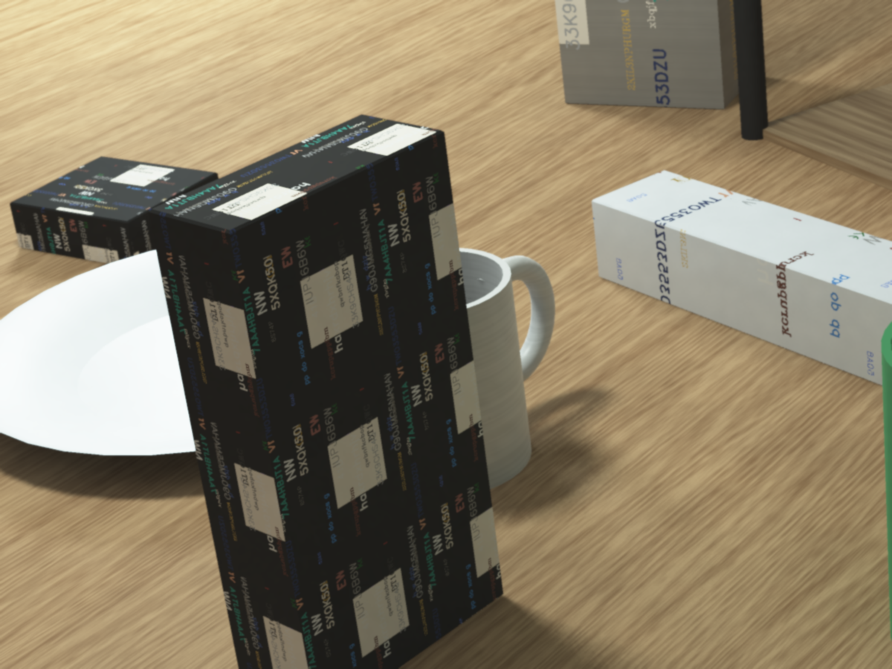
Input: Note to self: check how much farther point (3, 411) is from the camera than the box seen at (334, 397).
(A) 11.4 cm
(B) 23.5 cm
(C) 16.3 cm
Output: (B)
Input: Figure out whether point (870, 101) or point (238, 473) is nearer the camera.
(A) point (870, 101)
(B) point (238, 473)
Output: (B)
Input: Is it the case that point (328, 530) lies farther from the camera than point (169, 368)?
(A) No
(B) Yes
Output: (A)
